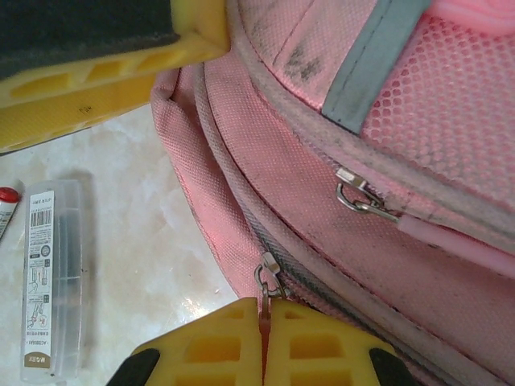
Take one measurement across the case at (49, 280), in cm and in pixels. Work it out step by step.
Actual span ≈ 4.2 cm
Edges: (24, 280), (86, 281)
Apparent span = √((86 − 24)² + (281 − 280)²) = 62 px
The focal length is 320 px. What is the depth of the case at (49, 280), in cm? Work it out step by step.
Distance from the camera = focal length × actual span ÷ apparent span = 320 × 4.2 ÷ 62 = 21.7 cm
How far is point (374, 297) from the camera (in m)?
0.085
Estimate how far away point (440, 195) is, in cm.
7.1
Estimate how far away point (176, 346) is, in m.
0.065
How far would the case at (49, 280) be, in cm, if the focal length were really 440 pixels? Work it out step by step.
Distance from the camera = focal length × actual span ÷ apparent span = 440 × 4.2 ÷ 62 = 29.8 cm
